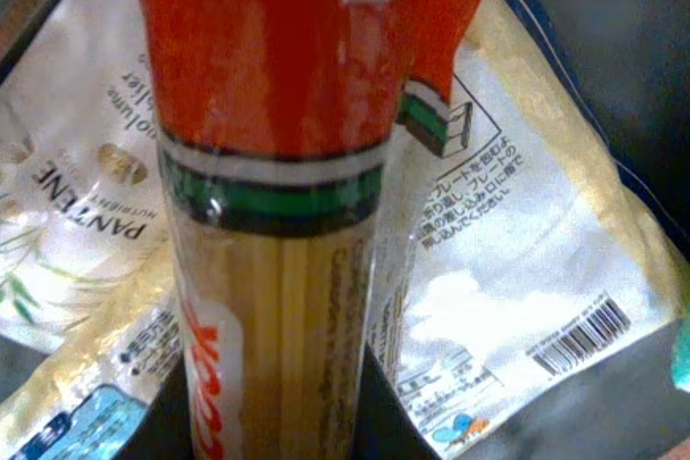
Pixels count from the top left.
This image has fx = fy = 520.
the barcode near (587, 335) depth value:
5.4 inches
